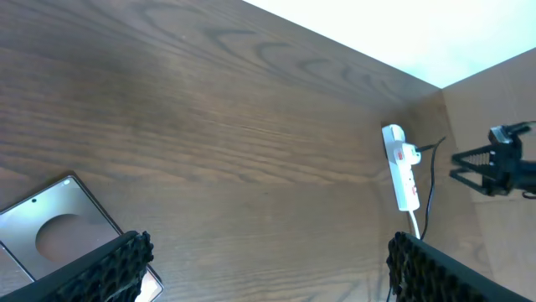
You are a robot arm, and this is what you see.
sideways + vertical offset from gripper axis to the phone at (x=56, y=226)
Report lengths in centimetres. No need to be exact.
left: 21 centimetres; down: 11 centimetres
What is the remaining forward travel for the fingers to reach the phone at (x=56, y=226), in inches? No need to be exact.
5 inches
